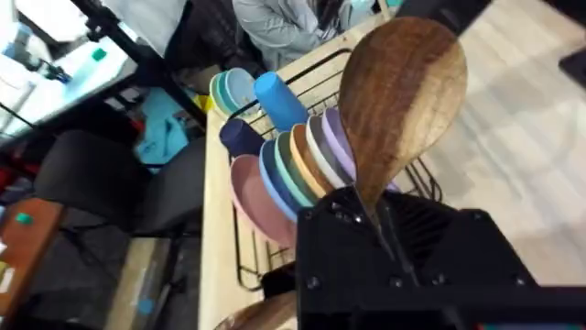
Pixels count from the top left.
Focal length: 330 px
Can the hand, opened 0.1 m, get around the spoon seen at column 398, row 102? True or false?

True.

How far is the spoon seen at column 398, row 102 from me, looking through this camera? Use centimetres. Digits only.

17.7

